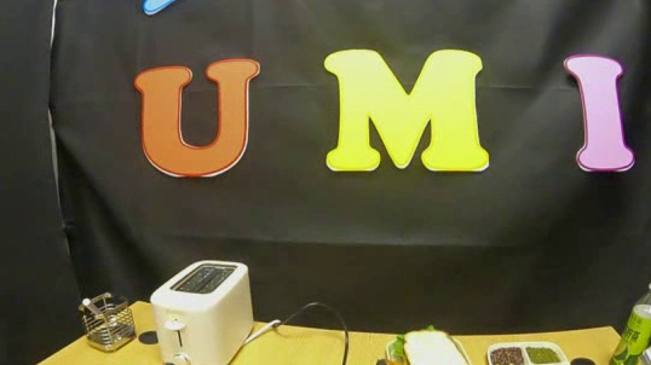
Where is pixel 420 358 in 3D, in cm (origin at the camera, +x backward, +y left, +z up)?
(-57.7, -16.8, -33.2)

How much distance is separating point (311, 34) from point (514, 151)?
1.734 ft

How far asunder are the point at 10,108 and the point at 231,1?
0.637 meters

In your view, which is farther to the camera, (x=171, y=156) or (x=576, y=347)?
(x=171, y=156)

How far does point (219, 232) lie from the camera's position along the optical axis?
33.69 inches

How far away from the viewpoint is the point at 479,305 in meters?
0.797

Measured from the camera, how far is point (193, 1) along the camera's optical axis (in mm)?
828

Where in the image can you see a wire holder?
(107, 322)

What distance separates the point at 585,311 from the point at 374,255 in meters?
0.584

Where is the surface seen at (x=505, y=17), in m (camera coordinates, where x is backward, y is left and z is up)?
(-0.741, -0.419, 0.429)

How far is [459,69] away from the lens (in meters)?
0.773

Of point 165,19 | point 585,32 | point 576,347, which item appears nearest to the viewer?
point 576,347

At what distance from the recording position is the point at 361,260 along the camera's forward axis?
32.23 inches

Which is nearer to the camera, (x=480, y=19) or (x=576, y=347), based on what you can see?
(x=576, y=347)

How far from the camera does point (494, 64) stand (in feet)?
2.491

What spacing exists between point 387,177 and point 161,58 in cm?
63.0

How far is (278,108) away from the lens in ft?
2.720

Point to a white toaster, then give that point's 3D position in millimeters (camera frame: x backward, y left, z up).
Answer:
(201, 313), at (-544, 189, -231)

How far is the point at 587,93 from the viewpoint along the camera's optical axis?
2.374ft
